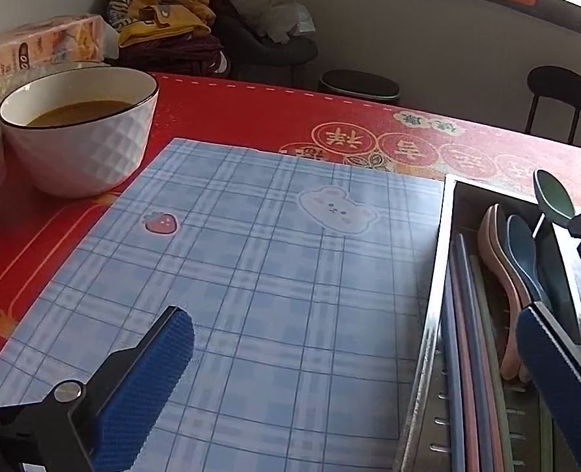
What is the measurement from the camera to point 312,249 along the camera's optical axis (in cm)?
28.1

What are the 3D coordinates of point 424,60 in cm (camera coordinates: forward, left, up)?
(111.3, -40.8, 54.7)

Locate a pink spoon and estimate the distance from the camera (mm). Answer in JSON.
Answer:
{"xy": [492, 234], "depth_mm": 260}

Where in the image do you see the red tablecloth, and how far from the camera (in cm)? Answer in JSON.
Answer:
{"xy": [238, 105], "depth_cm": 48.5}

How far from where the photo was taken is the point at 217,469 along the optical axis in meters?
0.156

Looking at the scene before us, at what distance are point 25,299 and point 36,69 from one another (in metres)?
0.400

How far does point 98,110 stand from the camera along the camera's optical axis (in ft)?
1.143

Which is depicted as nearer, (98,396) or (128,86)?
(98,396)

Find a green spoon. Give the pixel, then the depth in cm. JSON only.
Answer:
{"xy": [557, 199], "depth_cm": 22.8}

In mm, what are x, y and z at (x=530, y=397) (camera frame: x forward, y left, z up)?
(184, -130, -96)

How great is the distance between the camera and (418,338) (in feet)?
0.730

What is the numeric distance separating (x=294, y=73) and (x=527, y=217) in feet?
3.340

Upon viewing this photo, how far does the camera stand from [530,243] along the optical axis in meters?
0.268

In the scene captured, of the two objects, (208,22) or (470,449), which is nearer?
(470,449)

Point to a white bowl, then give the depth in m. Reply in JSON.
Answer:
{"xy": [85, 142], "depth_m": 0.258}

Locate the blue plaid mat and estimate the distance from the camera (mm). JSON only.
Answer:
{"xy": [250, 280], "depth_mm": 253}

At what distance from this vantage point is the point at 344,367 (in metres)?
0.206

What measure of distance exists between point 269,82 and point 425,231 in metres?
0.954

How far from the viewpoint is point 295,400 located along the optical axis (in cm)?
18.8

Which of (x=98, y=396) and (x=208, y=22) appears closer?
(x=98, y=396)

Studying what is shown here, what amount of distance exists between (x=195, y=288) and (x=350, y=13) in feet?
3.646

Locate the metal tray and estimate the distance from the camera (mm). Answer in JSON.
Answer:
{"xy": [421, 384], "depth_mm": 153}

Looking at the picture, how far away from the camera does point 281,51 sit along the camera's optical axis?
3.051 ft
